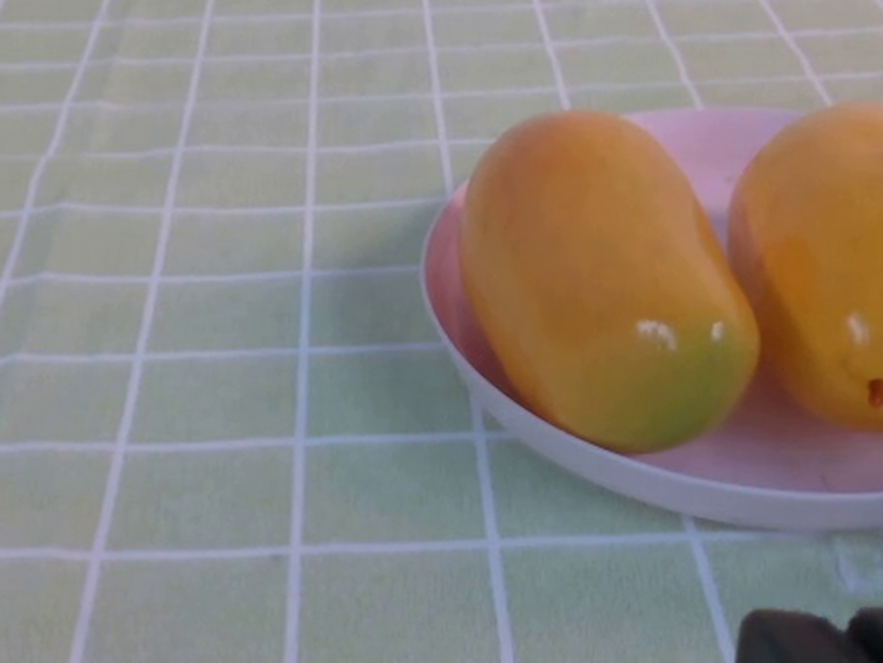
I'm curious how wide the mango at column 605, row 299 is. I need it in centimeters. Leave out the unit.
5.9

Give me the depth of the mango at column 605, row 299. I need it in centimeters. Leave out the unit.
27.3

